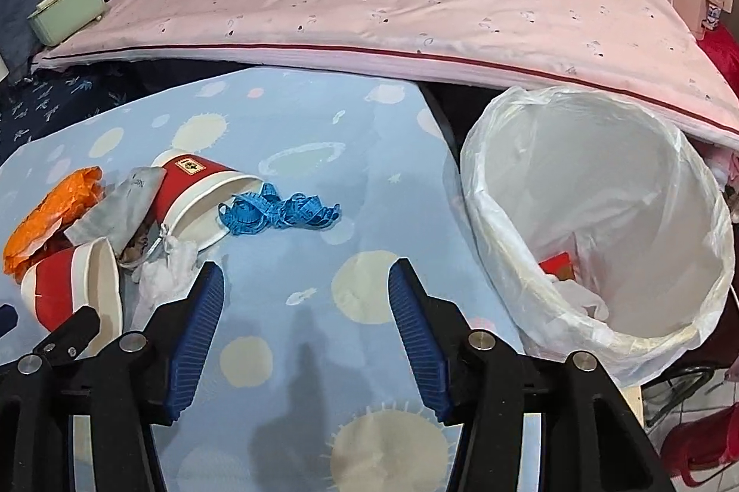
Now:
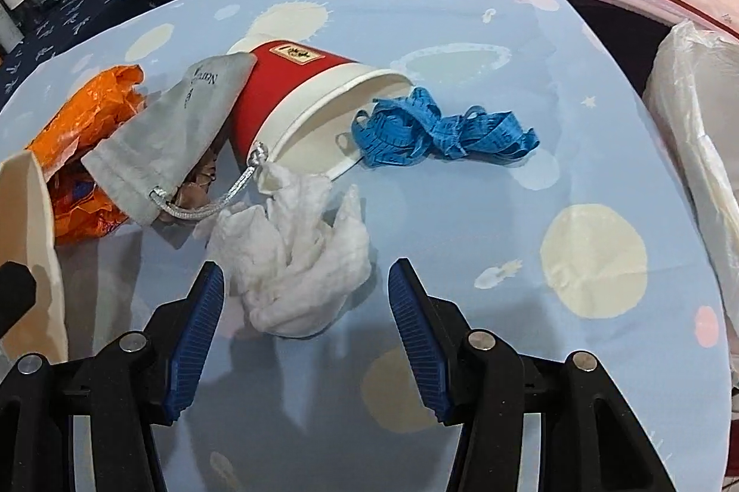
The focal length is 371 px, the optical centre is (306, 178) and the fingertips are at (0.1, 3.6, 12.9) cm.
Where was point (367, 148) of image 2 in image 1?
[227, 224]
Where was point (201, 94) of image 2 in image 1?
[135, 193]
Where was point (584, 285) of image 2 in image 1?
[361, 303]
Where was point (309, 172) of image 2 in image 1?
[190, 239]
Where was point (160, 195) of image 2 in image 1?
[113, 254]
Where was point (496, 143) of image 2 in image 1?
[303, 217]
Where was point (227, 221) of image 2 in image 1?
[146, 268]
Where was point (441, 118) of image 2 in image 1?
[277, 202]
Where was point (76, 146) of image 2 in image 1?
[60, 223]
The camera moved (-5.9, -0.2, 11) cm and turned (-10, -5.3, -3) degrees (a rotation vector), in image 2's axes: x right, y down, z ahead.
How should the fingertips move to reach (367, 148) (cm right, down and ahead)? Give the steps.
Match in image 1: (227, 224)
Lens distortion: small
Without the rotation = (227, 224) rotated by (10, 5.3, 3) degrees = (262, 156)
Parallax in x = 262 - 367 = -105 px
Pixels from centre = 262 - 306 = -44 px
Depth = (focal length * move right - pixels from centre * move ahead) / parallax = (371 * (-5.9) - (-44) * 11) / (-105) = (-2188.9 - (-484)) / (-105) = -1704.9 / (-105) = 16.2 cm
Right of the camera = (x - centre x) * depth / focal length = (367 - 306) * 16.2 / 371 = 2.7 cm
Down from the camera = (y - centre y) * depth / focal length = (148 - 178) * 16.2 / 371 = -1.3 cm
Offset = (right, down, depth) - fingertips = (2.7, -1.3, 16.2) - (0.1, 3.6, 12.9) = (2.6, -4.9, 3.3) cm
Is that point where the fingertips would close? no
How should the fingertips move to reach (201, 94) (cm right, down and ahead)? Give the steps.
Match in image 1: (135, 193)
Lens distortion: too large to triangulate
Estimated depth: about 17.2 cm
Right of the camera: about -5.1 cm
Down from the camera: about -4.1 cm
Offset = (right, down, depth) - fingertips = (-5.1, -4.1, 17.2) - (0.1, 3.6, 12.9) = (-5.2, -7.7, 4.3) cm
Is that point where the fingertips would close? no
